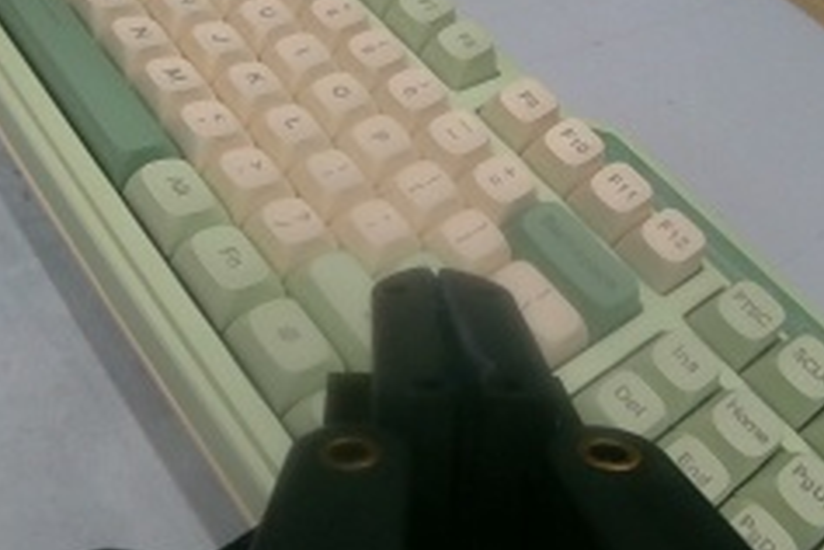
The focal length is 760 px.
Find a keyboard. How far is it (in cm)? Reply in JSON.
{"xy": [286, 137], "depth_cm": 19.4}
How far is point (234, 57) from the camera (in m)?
0.210
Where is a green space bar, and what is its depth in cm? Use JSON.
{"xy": [116, 127], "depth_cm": 18.5}
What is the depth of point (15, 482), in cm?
15.7
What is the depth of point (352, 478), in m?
0.070
